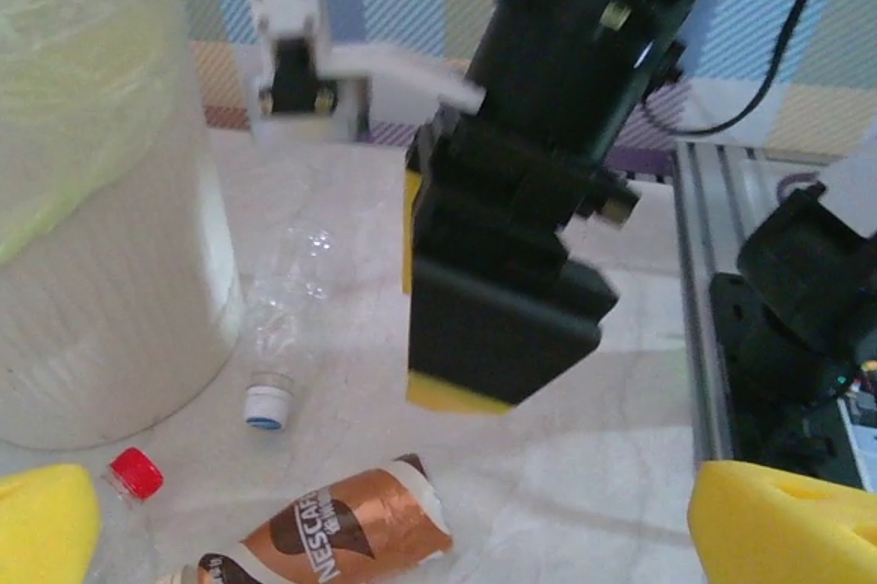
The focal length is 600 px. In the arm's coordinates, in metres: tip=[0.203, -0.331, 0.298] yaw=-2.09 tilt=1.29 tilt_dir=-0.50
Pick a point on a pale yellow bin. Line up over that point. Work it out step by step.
Pale yellow bin: at (49, 208)
Where the gripper would land: below the image
Gap right in the image: about -0.158 m
Gap up in the image: about 0.174 m
Image right, in the arm's axes = (cos(yaw), sin(yaw)) = (cos(-2.09), sin(-2.09)) = (-0.496, -0.868)
Image up, in the arm's axes = (-sin(yaw), cos(yaw)) = (0.868, -0.496)
Move = gap right * image right + gap up * image up = -0.158 * (-0.496, -0.868) + 0.174 * (0.868, -0.496) = (0.229, 0.051) m
Target = tip + move = (0.203, -0.331) + (0.229, 0.051) = (0.432, -0.280) m
Length of the move = sqrt(0.229^2 + 0.051^2) = 0.235 m
Lined up before the move (within 0.02 m)? 0.235 >= 0.02, so no
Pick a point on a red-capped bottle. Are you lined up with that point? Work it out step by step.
Red-capped bottle: at (136, 475)
Where the gripper would land: below the image
Gap right in the image: about -0.164 m
Gap up in the image: about 0.136 m
Image right, in the arm's axes = (cos(yaw), sin(yaw)) = (cos(-2.09), sin(-2.09)) = (-0.496, -0.868)
Image up, in the arm's axes = (-sin(yaw), cos(yaw)) = (0.868, -0.496)
Move = gap right * image right + gap up * image up = -0.164 * (-0.496, -0.868) + 0.136 * (0.868, -0.496) = (0.199, 0.075) m
Target = tip + move = (0.203, -0.331) + (0.199, 0.075) = (0.402, -0.256) m
Length of the move = sqrt(0.199^2 + 0.075^2) = 0.213 m
Lined up (within 0.02 m)? 0.213 >= 0.02, so no
